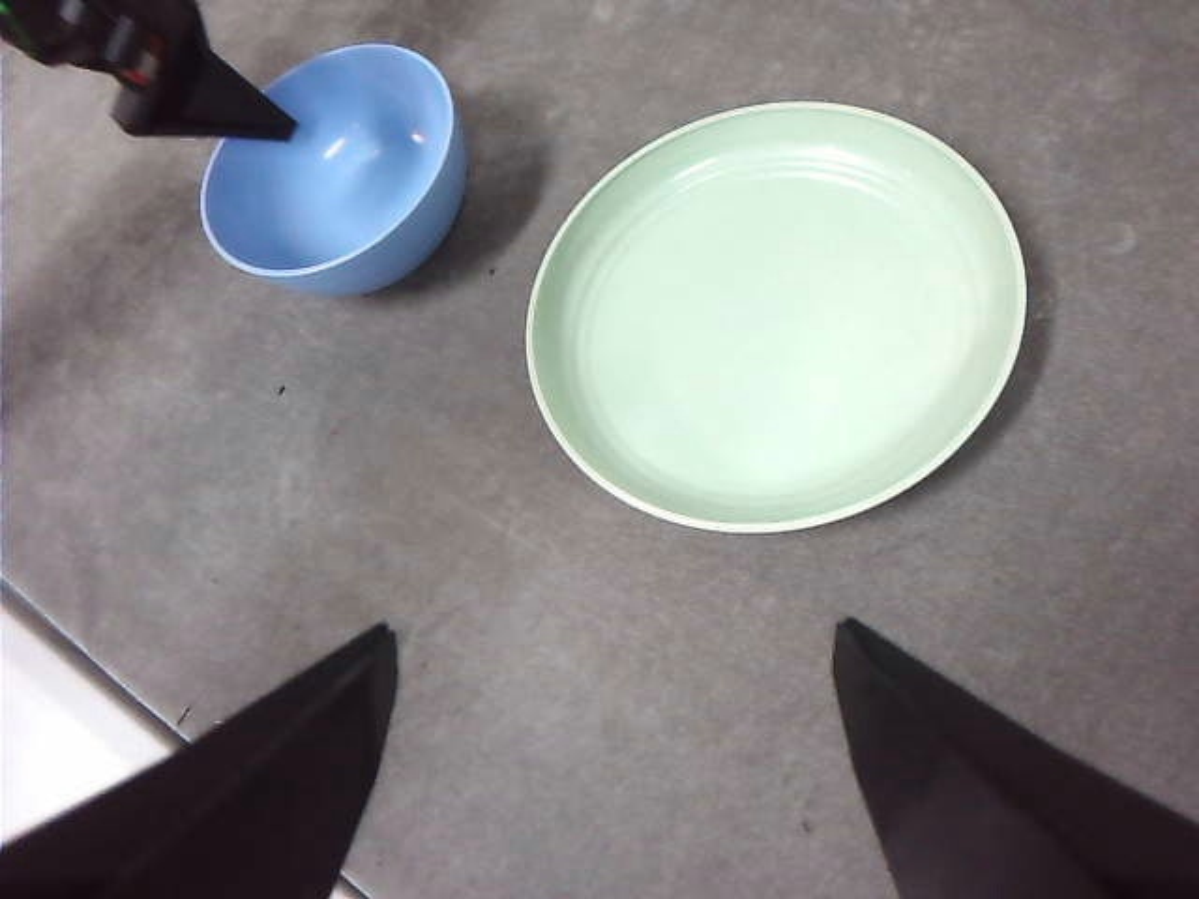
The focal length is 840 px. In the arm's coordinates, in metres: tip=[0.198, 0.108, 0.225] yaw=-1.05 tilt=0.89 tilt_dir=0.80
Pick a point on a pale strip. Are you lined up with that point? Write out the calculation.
Pale strip: at (66, 720)
Spot straight below the gripper: (792, 787)
Gap right in the picture ≈ -0.321 m
Gap up in the picture ≈ 0.031 m
Picture right, in the arm's axes = (cos(yaw), sin(yaw)) = (cos(-1.05), sin(-1.05)) = (0.498, -0.867)
Picture up, in the arm's axes = (-sin(yaw), cos(yaw)) = (0.867, 0.498)
Move = gap right × picture right + gap up × picture up = -0.321 × (0.498, -0.867) + 0.031 × (0.867, 0.498) = (-0.133, 0.294) m
New position = tip + move = (0.198, 0.108) + (-0.133, 0.294) = (0.065, 0.402) m
Distance to move = √((-0.133)² + 0.294²) = 0.323 m
Lined up (within 0.02 m)? 0.323 ≥ 0.02, so no
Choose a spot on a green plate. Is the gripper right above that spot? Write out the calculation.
Green plate: at (778, 309)
Spot straight below the gripper: (792, 787)
Gap right in the picture ≈ 0.011 m
Gap up in the picture ≈ 0.191 m
Picture right, in the arm's axes = (cos(yaw), sin(yaw)) = (cos(-1.05), sin(-1.05)) = (0.498, -0.867)
Picture up, in the arm's axes = (-sin(yaw), cos(yaw)) = (0.867, 0.498)
Move = gap right × picture right + gap up × picture up = 0.011 × (0.498, -0.867) + 0.191 × (0.867, 0.498) = (0.171, 0.086) m
New position = tip + move = (0.198, 0.108) + (0.171, 0.086) = (0.369, 0.194) m
Distance to move = √(0.171² + 0.086²) = 0.191 m
Lined up (within 0.02 m)? 0.191 ≥ 0.02, so no
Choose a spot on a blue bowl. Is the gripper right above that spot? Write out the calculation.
Blue bowl: at (340, 169)
Spot straight below the gripper: (792, 787)
Gap right in the picture ≈ -0.209 m
Gap up in the picture ≈ 0.308 m
Picture right, in the arm's axes = (cos(yaw), sin(yaw)) = (cos(-1.05), sin(-1.05)) = (0.498, -0.867)
Picture up, in the arm's axes = (-sin(yaw), cos(yaw)) = (0.867, 0.498)
Move = gap right × picture right + gap up × picture up = -0.209 × (0.498, -0.867) + 0.308 × (0.867, 0.498) = (0.163, 0.335) m
New position = tip + move = (0.198, 0.108) + (0.163, 0.335) = (0.361, 0.443) m
Distance to move = √(0.163² + 0.335²) = 0.373 m
Lined up (within 0.02 m)? 0.373 ≥ 0.02, so no
